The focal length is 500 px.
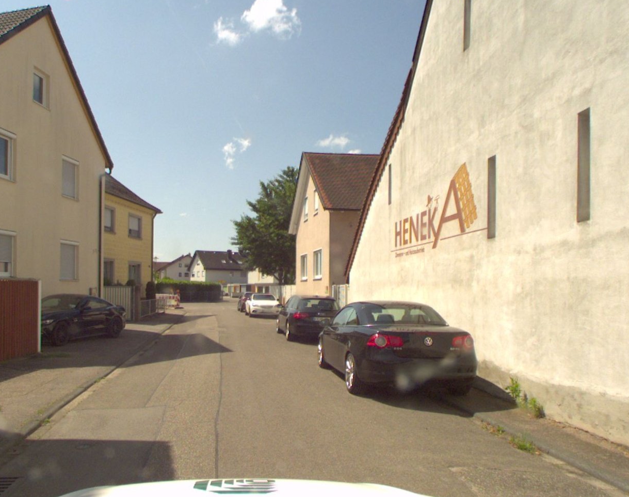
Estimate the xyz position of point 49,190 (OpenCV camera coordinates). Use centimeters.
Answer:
(-888, -194, 1557)

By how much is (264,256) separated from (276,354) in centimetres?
2952

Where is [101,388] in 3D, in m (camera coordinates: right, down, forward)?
(-3.44, 2.23, 7.45)

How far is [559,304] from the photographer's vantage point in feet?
21.5

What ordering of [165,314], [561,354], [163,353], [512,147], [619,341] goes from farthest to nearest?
[165,314], [163,353], [512,147], [561,354], [619,341]

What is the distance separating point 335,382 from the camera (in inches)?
334

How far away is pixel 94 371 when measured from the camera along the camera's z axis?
8707 millimetres

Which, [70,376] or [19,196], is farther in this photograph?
[19,196]

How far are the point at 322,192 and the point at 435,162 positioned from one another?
12682 millimetres

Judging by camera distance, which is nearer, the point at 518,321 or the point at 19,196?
the point at 518,321

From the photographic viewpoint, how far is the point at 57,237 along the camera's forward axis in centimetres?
1583

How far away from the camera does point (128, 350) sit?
1225 centimetres

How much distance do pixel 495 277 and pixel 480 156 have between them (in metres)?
1.96

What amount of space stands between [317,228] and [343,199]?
267 centimetres

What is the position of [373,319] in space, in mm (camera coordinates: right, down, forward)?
(775, 1010, 7343)

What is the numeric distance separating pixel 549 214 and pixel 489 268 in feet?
5.07

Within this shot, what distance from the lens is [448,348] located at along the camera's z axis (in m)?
7.23

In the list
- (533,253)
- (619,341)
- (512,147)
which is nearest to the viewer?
(619,341)

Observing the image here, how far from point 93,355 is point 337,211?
13.8 metres

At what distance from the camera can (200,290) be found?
192 ft

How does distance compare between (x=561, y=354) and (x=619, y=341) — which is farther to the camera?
(x=561, y=354)

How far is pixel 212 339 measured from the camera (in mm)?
15058

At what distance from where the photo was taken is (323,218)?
932 inches
